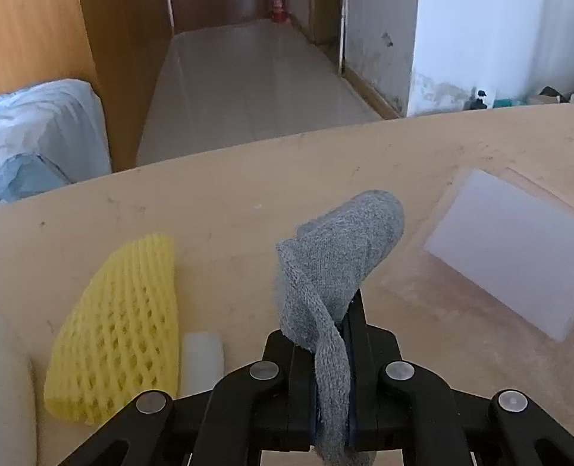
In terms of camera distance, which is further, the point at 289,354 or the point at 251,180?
the point at 251,180

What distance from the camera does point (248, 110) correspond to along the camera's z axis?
72.41 inches

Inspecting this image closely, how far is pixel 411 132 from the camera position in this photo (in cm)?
29.8

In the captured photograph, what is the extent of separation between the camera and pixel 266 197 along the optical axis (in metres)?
0.255

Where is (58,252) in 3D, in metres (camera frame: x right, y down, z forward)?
(-0.171, 0.017, 0.235)

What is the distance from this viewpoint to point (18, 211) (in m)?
0.273

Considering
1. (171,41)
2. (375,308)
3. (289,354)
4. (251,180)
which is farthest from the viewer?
(171,41)

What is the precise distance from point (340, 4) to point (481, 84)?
137.6 cm

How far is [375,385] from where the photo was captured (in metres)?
0.076

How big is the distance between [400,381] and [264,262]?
0.147 m

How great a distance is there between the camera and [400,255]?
0.685 feet

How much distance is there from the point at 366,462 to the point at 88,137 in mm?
1312

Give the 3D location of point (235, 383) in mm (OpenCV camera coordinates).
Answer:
(-12, 34, 78)

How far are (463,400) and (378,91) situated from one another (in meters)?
1.790

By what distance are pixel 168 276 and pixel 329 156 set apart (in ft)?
0.513

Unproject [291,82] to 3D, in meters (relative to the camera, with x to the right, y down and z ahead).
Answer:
(0.015, -0.895, 2.061)

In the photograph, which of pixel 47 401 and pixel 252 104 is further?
pixel 252 104

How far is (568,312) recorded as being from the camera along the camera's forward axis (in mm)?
160

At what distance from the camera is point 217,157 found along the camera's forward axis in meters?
0.293

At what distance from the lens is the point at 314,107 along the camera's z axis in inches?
71.74

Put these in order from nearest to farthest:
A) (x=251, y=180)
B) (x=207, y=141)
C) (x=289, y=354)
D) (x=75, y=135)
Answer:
1. (x=289, y=354)
2. (x=251, y=180)
3. (x=75, y=135)
4. (x=207, y=141)

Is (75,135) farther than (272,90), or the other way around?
(272,90)

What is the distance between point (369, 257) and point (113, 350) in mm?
120
